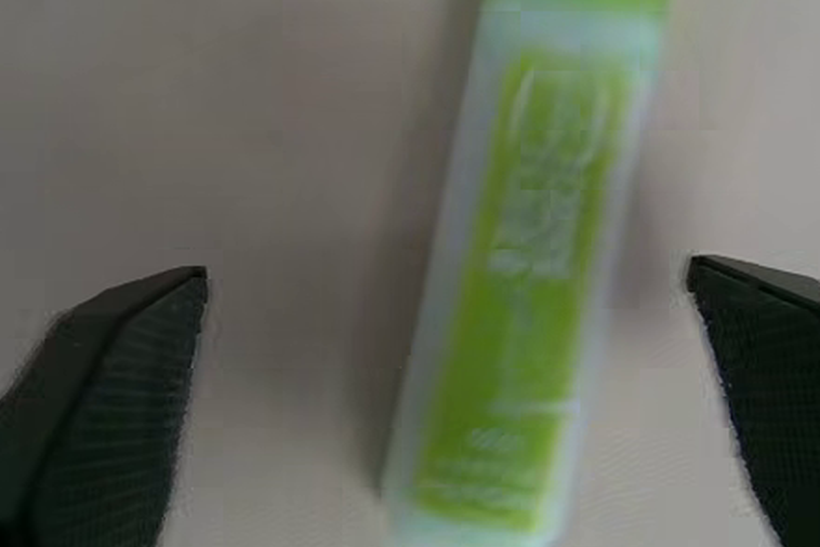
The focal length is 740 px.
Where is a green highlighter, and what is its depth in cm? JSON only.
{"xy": [506, 350], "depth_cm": 10.4}
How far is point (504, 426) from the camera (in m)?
0.103
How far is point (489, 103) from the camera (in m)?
0.106
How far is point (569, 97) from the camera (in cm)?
10.3
